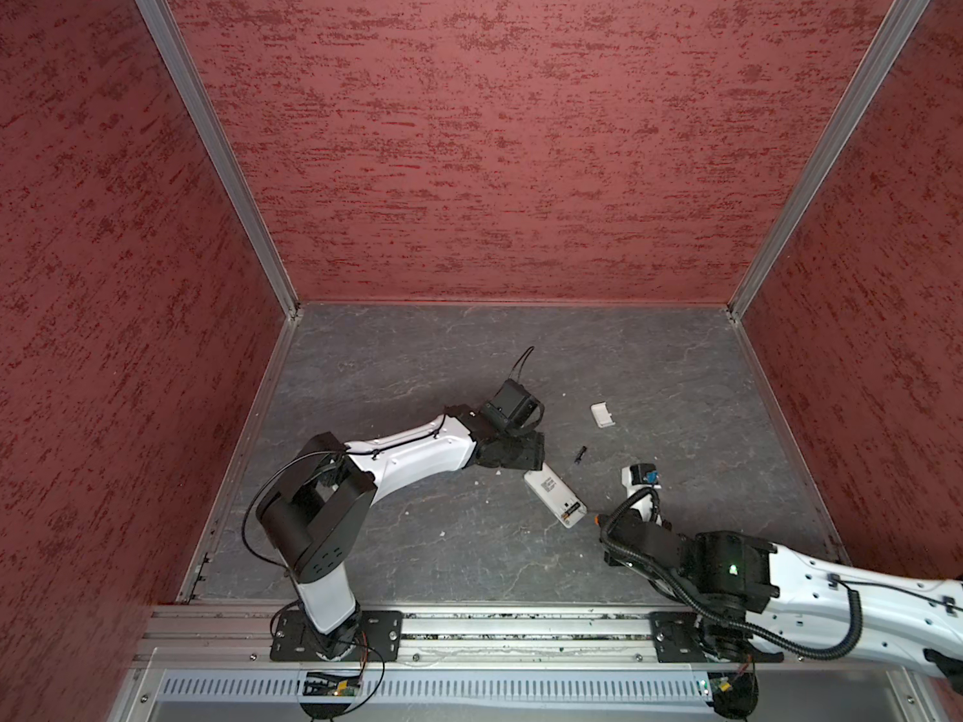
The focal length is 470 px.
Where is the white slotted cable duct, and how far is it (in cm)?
(686, 684), 71.9 cm
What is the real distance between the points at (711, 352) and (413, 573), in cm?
84.6
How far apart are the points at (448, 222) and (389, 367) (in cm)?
36.7
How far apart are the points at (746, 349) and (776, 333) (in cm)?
11.1
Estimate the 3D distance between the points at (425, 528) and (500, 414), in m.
0.318
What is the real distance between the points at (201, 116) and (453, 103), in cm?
47.1
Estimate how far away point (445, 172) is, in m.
0.972
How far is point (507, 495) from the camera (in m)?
0.906
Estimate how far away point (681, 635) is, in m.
0.749
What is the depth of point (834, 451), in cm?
92.4
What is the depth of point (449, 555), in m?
0.836
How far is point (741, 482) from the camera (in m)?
0.930
